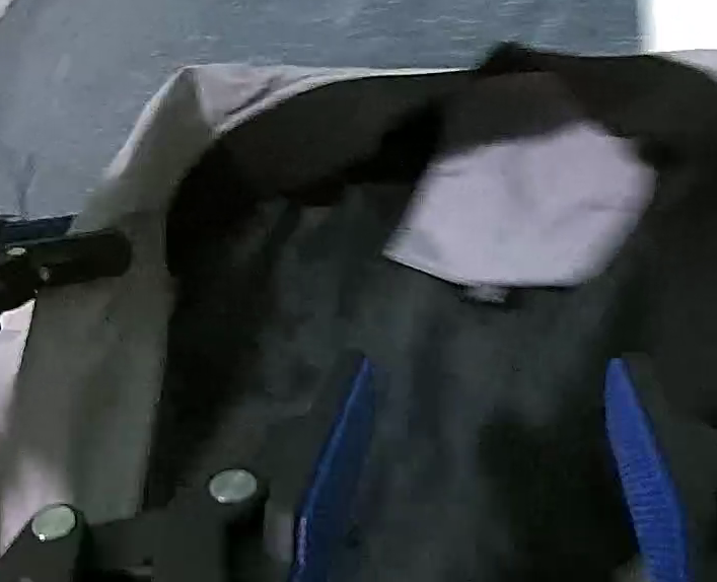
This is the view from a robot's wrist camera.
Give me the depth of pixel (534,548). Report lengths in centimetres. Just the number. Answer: 16.2
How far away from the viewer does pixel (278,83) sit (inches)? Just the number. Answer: 9.9
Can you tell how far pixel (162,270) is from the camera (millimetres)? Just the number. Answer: 273
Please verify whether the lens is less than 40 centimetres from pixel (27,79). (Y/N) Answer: N
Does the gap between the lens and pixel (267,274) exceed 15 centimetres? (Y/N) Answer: Y
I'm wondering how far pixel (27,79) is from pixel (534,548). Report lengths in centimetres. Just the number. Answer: 74.1
